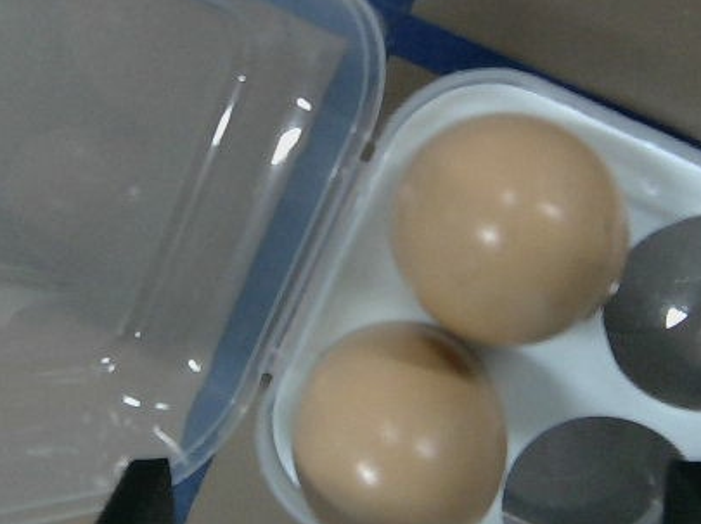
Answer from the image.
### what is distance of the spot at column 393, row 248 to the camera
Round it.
6 inches

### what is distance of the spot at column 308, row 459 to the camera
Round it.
6 inches

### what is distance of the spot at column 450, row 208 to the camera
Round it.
5 inches

